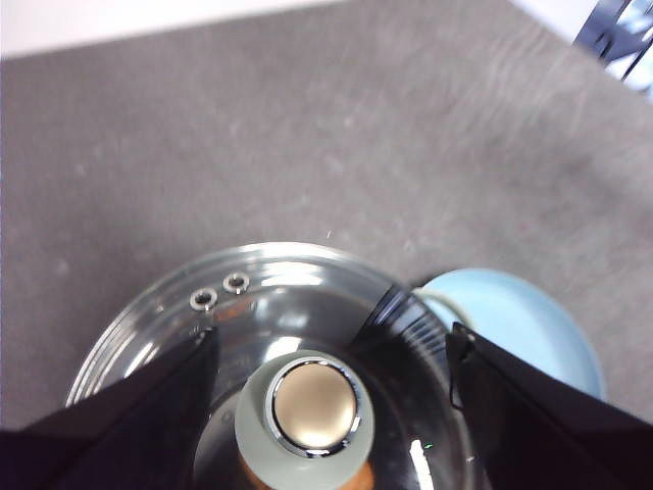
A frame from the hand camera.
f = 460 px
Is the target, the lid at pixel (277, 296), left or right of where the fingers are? Hmm, left.
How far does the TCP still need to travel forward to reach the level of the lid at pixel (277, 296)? 6.9 in.
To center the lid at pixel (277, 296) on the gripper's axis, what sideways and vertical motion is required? The gripper should go 1.6 in left and 2.9 in down.
